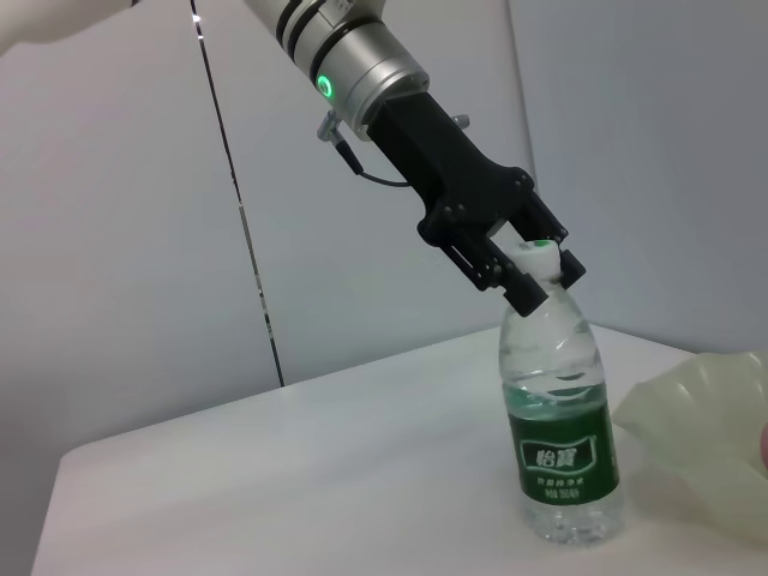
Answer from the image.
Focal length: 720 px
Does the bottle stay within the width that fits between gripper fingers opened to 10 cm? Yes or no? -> Yes
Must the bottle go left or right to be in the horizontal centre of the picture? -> Left
